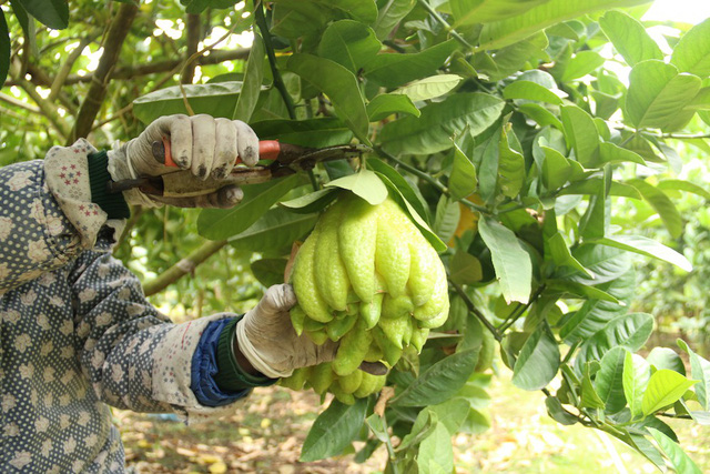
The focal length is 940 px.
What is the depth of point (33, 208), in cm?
75.8
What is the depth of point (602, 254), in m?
0.830
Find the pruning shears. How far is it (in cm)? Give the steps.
Position in the image: (239, 173)
Edges: (108, 187), (369, 149)
Span in pixels = √((369 - 108)² + (187 - 149)²) = 264 px
Physical span ≈ 21.6 cm
Depth = focal length × physical span / span in pixels = 940 × 21.6 / 264 = 76.9 cm
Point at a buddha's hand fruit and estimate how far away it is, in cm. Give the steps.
Position in the image: (364, 292)
Edges: (342, 401), (386, 199)
Span in pixels = √((386 - 342)² + (401 - 199)²) = 207 px
Physical span ≈ 14.8 cm
Depth = focal length × physical span / span in pixels = 940 × 14.8 / 207 = 67.2 cm
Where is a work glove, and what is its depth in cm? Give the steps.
Position in the image: (189, 154)
Edges: (109, 168), (257, 149)
Span in pixels = √((257 - 109)² + (168 - 149)²) = 149 px
Physical span ≈ 11.4 cm
Depth = focal length × physical span / span in pixels = 940 × 11.4 / 149 = 71.9 cm
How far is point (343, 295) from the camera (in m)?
0.657
